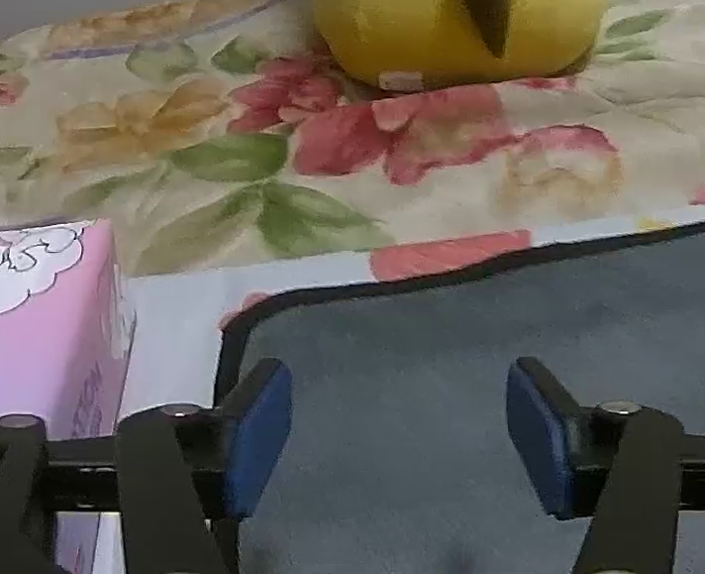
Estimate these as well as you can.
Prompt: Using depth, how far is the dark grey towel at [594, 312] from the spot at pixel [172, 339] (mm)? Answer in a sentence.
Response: The vector from the dark grey towel at [594, 312] to the spot at pixel [172, 339] has a length of 175 mm.

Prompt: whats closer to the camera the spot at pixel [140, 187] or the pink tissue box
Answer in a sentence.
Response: When the spot at pixel [140, 187] and the pink tissue box are compared by distance to the camera, the closer is the pink tissue box.

